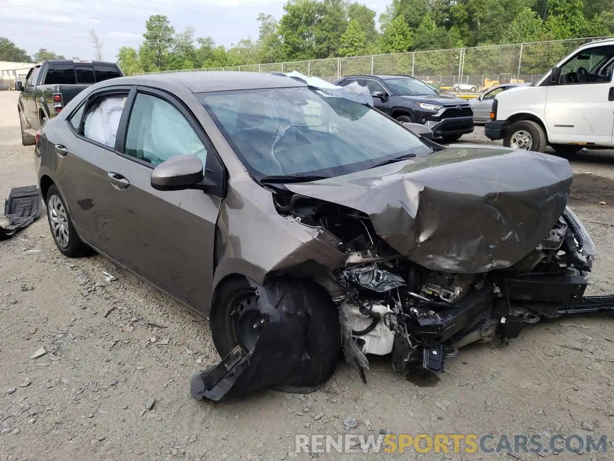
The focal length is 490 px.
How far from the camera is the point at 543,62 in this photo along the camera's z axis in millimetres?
21794

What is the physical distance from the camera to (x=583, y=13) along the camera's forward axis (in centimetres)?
4503

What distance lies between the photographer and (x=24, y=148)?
12.7 m

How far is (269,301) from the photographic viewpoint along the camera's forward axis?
249cm

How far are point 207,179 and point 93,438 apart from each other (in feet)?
4.87

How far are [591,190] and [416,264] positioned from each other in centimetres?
593

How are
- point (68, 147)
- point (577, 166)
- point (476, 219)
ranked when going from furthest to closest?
point (577, 166) > point (68, 147) > point (476, 219)

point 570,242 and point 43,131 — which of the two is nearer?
point 570,242

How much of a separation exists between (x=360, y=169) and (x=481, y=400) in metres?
1.48

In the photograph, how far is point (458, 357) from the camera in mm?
3047

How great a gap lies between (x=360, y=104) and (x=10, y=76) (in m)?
81.1

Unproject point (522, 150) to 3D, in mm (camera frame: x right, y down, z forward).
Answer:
(1439, -535, 3283)

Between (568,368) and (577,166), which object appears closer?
(568,368)

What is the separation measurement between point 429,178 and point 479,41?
6226cm

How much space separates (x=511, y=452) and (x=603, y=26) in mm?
48187

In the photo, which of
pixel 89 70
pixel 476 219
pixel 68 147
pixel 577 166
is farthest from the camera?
pixel 89 70

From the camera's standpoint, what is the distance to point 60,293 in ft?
13.6

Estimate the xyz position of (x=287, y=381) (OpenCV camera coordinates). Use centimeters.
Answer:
(-11, 83, 269)

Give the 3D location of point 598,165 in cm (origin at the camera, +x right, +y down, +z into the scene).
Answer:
(545, -122, 920)

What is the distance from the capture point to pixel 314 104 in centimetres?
359

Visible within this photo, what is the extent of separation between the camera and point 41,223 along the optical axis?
6106 mm

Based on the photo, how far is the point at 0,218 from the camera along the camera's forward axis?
21.0ft

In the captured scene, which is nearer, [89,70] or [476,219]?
[476,219]
